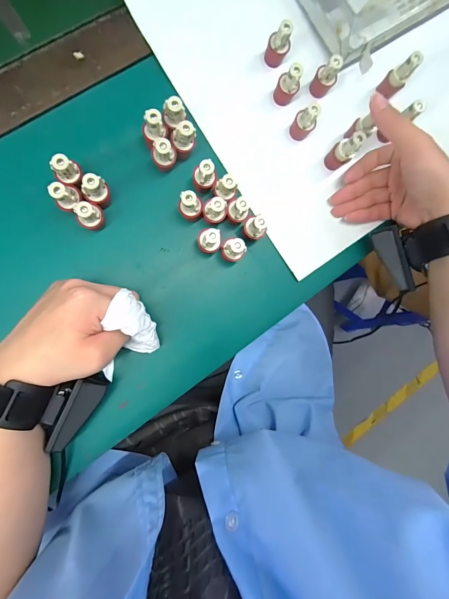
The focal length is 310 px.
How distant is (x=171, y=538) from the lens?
0.780 feet

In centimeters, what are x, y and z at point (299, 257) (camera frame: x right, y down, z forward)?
(8.3, -4.6, 34.3)

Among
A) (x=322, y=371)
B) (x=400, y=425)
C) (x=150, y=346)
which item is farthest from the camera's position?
(x=400, y=425)

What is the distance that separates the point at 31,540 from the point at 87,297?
0.212 metres

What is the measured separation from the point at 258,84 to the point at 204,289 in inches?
9.15

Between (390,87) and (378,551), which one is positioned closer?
(378,551)

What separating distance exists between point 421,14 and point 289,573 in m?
0.530

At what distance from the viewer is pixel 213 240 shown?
290mm

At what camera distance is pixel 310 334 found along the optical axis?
452 mm

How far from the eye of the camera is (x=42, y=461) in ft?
0.869

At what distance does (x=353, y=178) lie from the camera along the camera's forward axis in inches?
13.43

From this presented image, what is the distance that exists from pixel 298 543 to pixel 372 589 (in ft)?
0.135

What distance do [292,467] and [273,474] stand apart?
2.3 centimetres

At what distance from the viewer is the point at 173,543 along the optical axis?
9.17 inches

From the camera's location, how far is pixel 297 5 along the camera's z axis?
34.5 cm

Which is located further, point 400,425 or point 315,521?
point 400,425

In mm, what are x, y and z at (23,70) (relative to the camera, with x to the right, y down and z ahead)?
(-192, -220, 298)

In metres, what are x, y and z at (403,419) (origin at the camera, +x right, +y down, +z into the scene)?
(0.668, 0.446, 1.157)

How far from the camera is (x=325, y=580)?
166 mm

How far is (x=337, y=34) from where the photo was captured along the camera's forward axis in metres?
0.327

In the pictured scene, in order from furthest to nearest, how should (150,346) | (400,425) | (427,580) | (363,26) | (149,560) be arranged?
1. (400,425)
2. (363,26)
3. (150,346)
4. (149,560)
5. (427,580)
